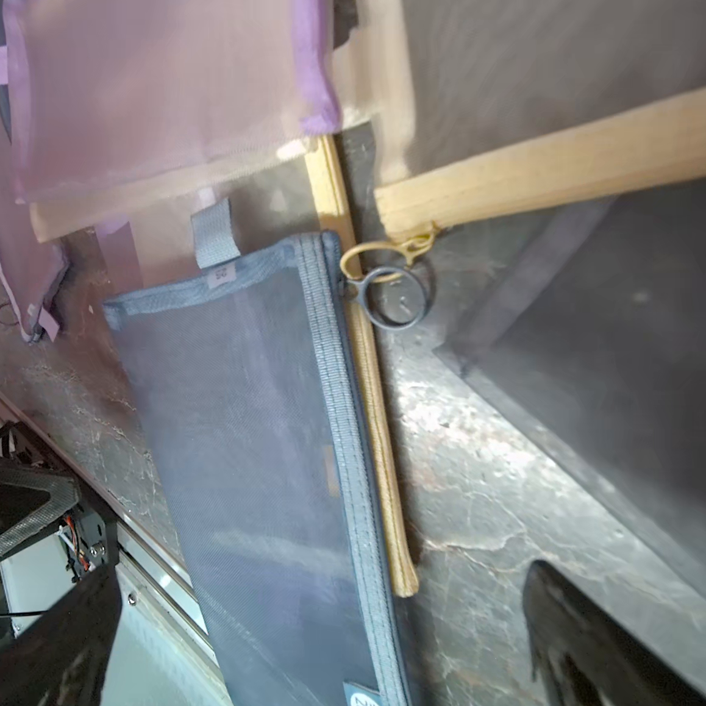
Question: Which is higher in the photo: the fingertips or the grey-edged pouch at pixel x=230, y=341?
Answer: the grey-edged pouch at pixel x=230, y=341

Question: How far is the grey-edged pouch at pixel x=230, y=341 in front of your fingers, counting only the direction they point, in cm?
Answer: 9.3 cm

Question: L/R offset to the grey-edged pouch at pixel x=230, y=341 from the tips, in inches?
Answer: left 1.4 in

